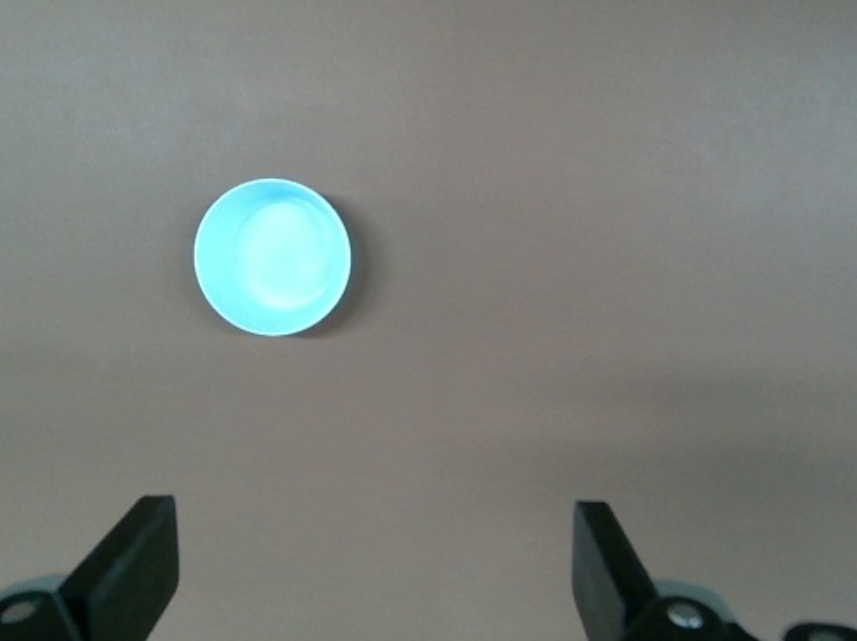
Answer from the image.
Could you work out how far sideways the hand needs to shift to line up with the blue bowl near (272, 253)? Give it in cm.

Left by 11.2 centimetres.

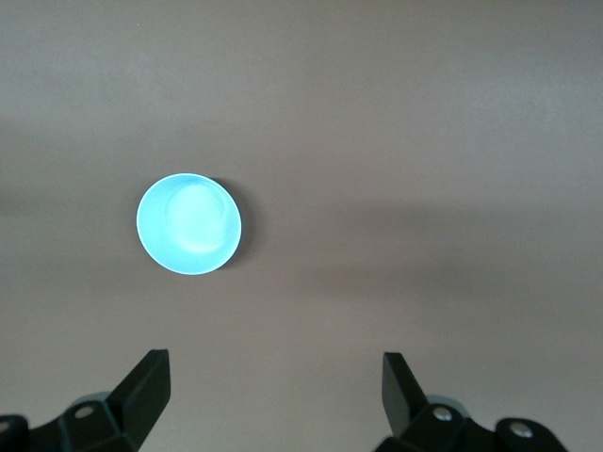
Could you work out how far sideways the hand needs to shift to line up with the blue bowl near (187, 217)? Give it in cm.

Left by 13.3 centimetres.

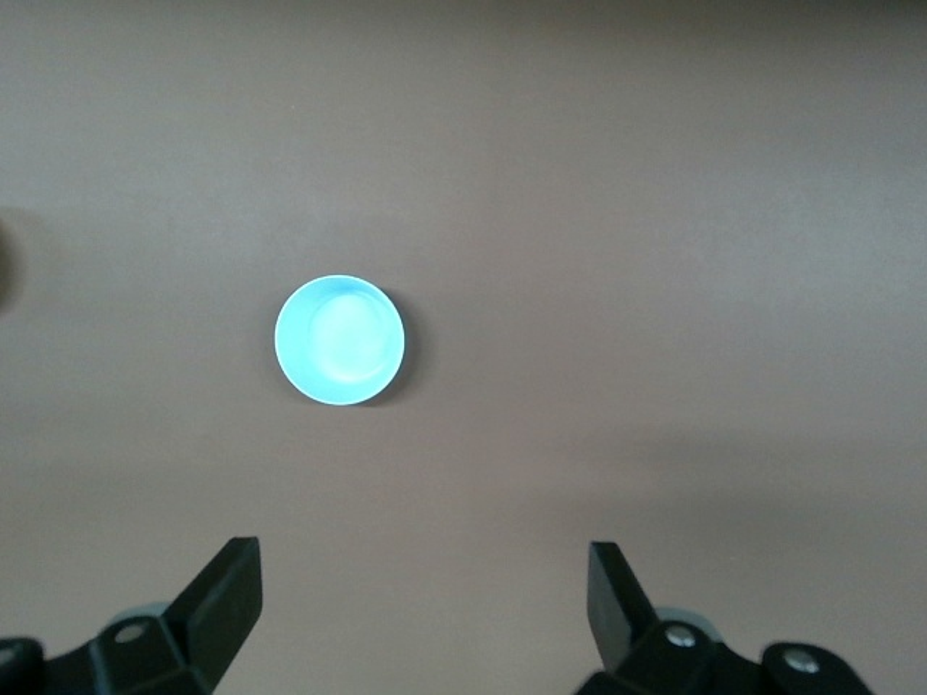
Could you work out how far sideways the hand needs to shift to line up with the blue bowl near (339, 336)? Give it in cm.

Left by 11.2 centimetres.

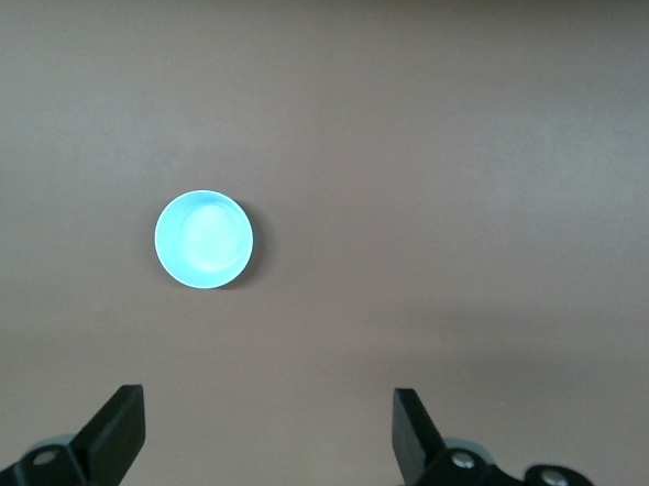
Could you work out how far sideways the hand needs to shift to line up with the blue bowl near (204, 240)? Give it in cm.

Left by 11.2 centimetres.

